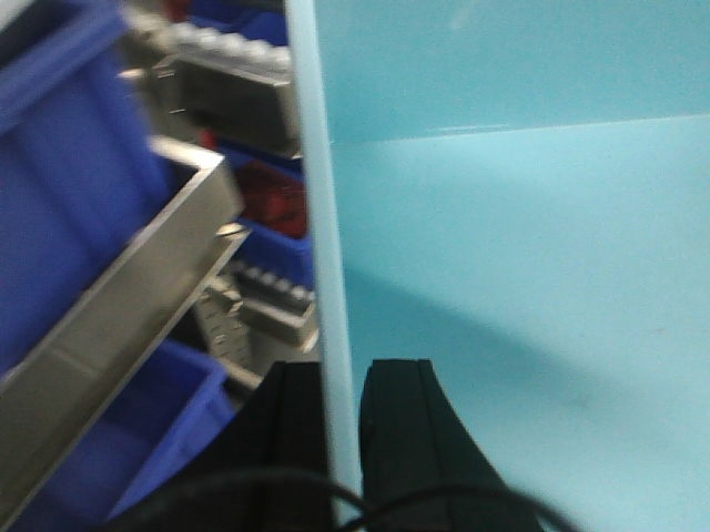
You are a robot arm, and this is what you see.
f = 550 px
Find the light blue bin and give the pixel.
<521, 278>
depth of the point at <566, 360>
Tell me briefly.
Maybe 202 millimetres.
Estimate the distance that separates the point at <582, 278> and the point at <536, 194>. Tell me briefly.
~36 millimetres
